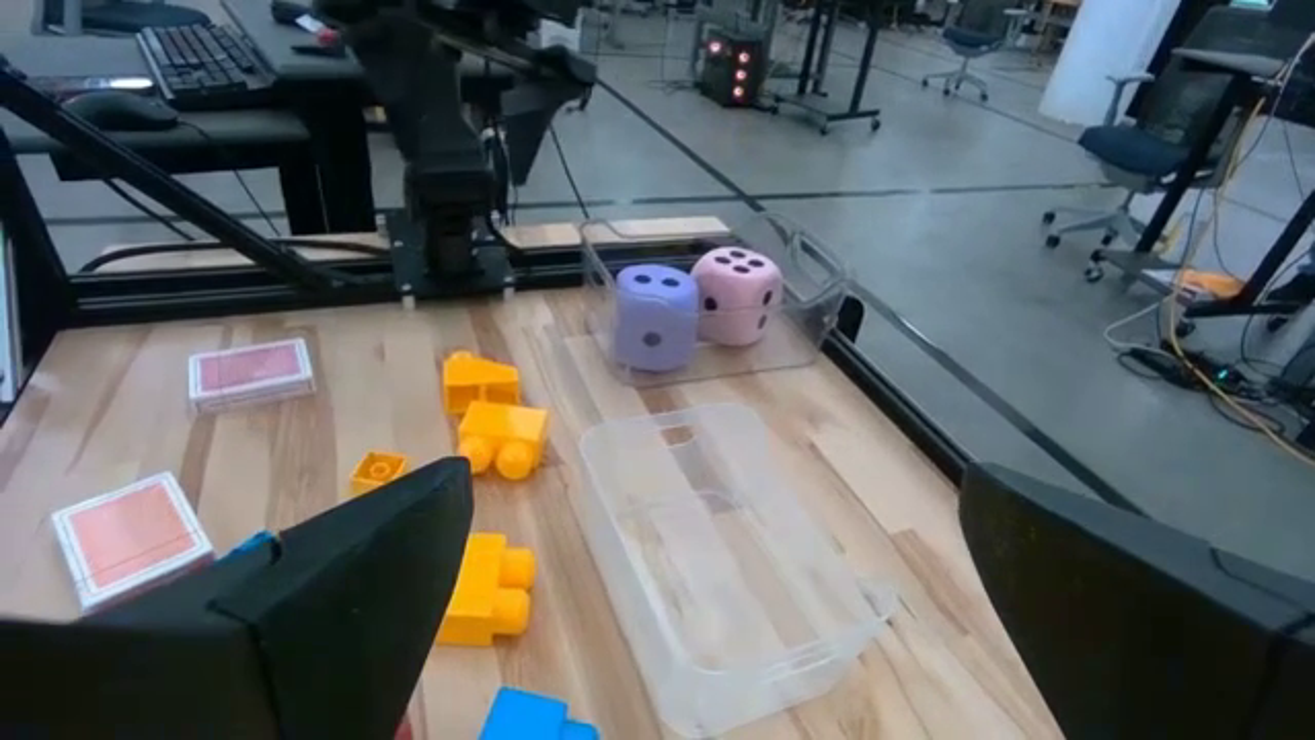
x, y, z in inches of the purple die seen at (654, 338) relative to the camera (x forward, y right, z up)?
25.3, -0.1, 1.4
